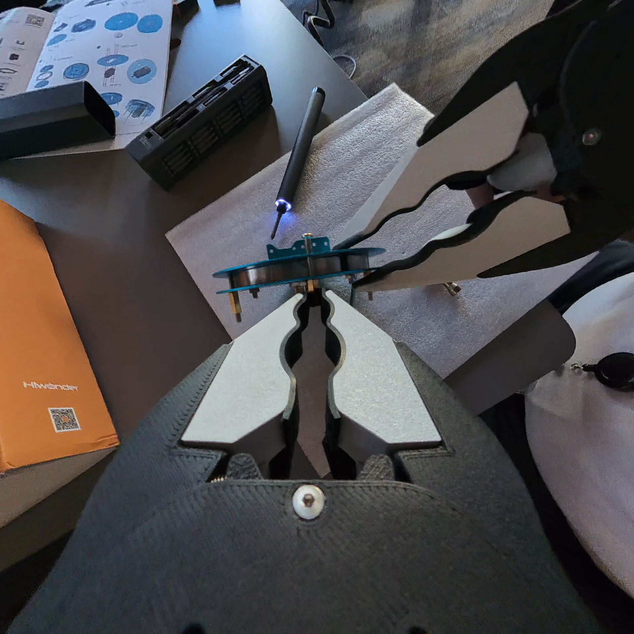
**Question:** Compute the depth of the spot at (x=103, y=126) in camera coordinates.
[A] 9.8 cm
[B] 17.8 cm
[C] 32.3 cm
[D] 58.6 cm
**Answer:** [C] 32.3 cm

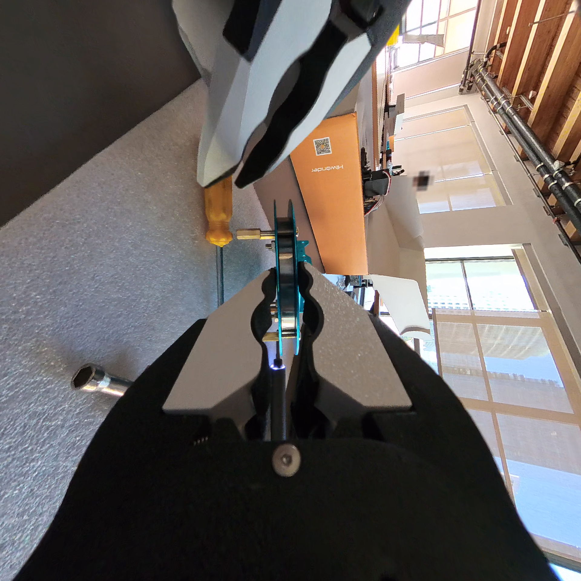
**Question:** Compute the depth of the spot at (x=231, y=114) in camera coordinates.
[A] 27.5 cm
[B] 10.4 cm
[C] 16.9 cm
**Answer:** [B] 10.4 cm

